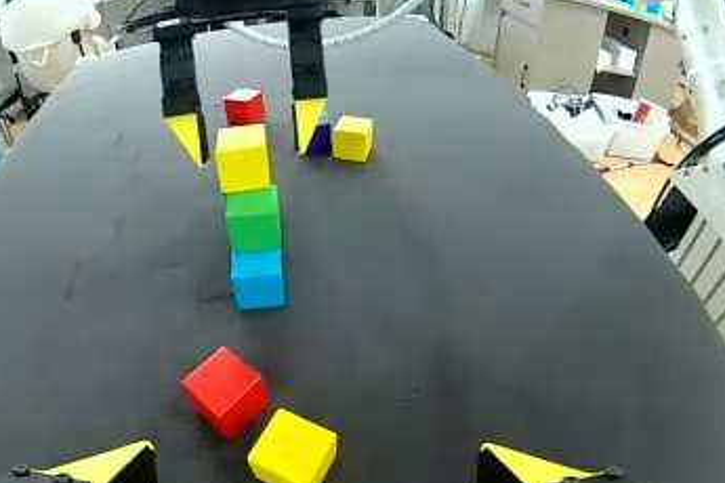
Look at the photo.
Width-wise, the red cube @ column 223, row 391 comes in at 42 millimetres.
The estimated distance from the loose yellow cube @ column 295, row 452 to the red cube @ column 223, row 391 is 49 millimetres.
